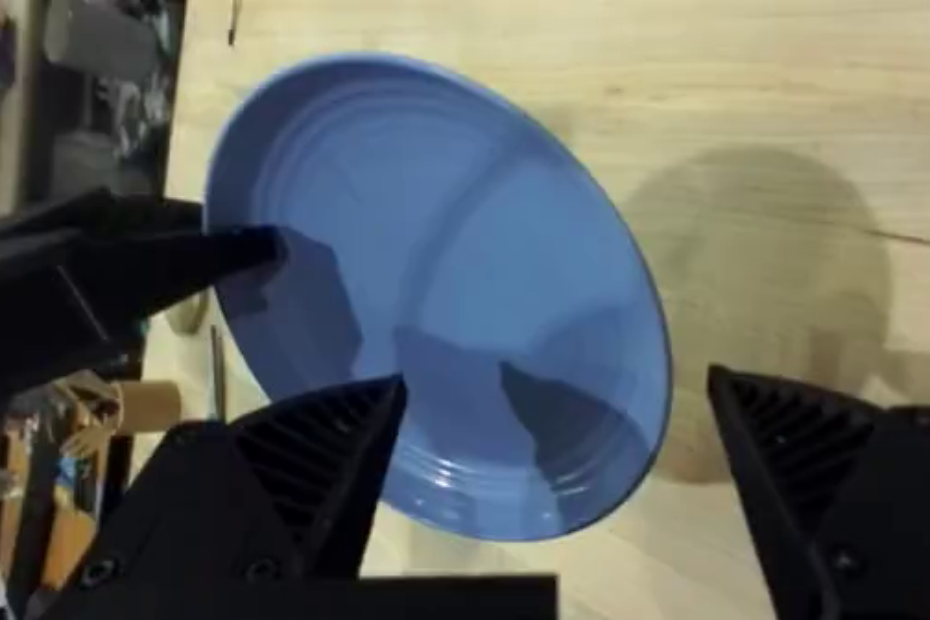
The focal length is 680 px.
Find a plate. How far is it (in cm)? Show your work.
Location: (440, 277)
Endpoints: (237, 108), (642, 475)
Span in the image = sqrt((642 - 237)^2 + (475 - 108)^2) = 547 px
Physical span ≈ 16.5 cm
Depth = focal length * physical span / span in the image = 680 * 16.5 / 547 = 20.5 cm
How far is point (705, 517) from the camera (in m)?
0.339
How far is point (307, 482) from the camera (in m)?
0.144
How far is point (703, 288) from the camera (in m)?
0.341
